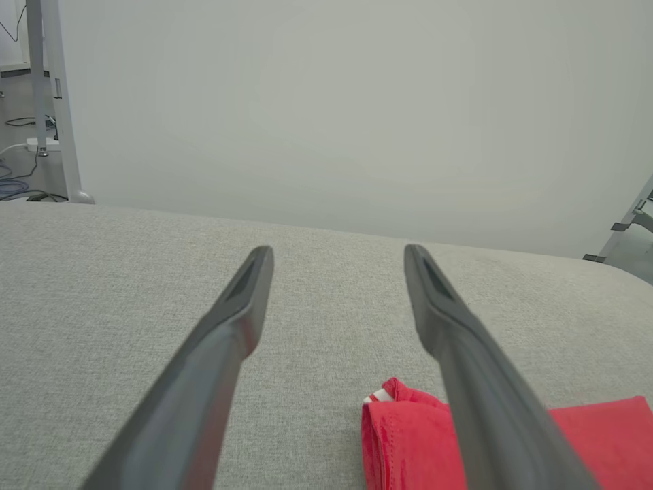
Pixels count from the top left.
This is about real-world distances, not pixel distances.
Between the point at x=164, y=122 and the point at x=528, y=206, the distance is 76.1cm.
The real-world distance between the point at x=389, y=320 and the point at x=584, y=151 is approximately 63.1cm.
The photo places the point at x=528, y=206 at a depth of 71.9cm.
Straight-line distance, the point at x=564, y=246 to the point at x=373, y=143: 53.6cm.
In camera coordinates, the point at x=389, y=320 has a depth of 31.9cm.
The photo places the point at x=564, y=246 at a depth of 78.1cm.
